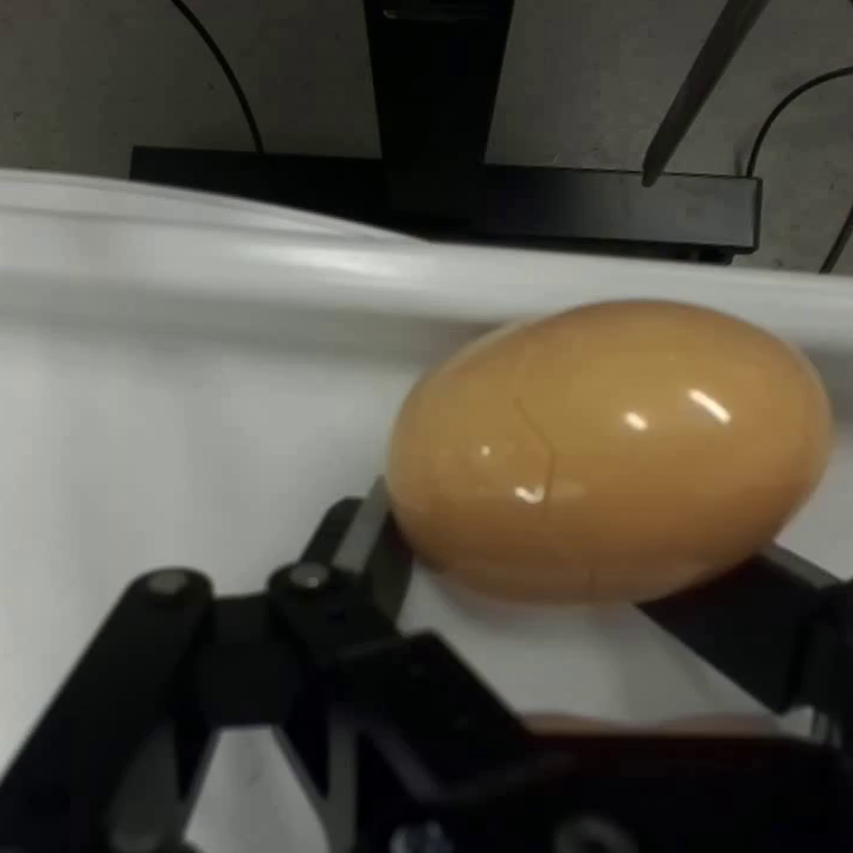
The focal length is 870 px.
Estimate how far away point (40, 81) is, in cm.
103.6
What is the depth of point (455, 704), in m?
0.091
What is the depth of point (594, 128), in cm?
95.9
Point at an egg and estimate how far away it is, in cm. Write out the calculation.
Location: (610, 456)
Opposite edges: (387, 452), (829, 452)
Size in the image = 829 - 387 = 442 px
True size ≈ 6.5 cm
Distance = focal length · true size / size in the image = 870 · 6.5 / 442 = 12.8 cm
